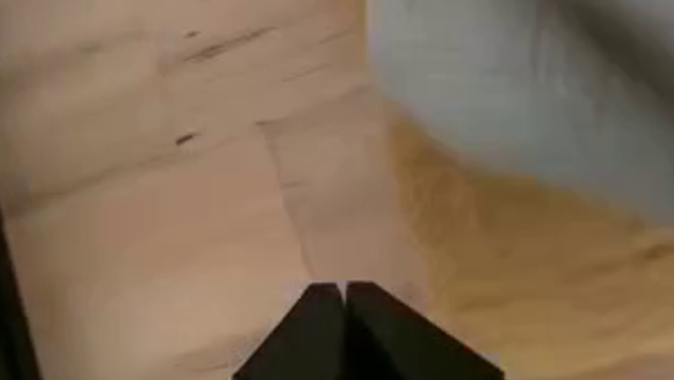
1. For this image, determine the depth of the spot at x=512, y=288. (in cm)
15.5 cm.
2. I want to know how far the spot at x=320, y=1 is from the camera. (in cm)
16.7 cm.
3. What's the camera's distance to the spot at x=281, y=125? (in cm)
16.5 cm.
